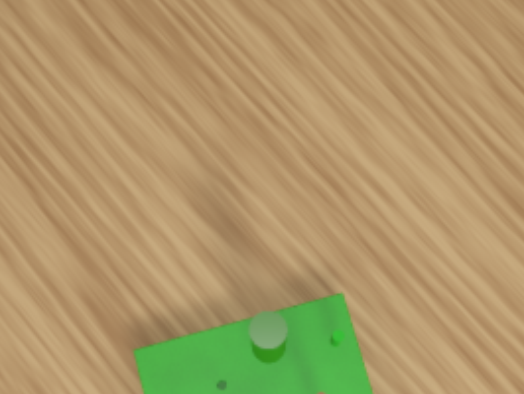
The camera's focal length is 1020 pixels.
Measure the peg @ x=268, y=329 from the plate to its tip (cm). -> 5.3 centimetres.
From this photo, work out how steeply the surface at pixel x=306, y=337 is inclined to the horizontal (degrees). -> 0°.
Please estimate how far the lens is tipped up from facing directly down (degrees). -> 15°.
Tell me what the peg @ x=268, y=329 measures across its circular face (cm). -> 1.4 centimetres.
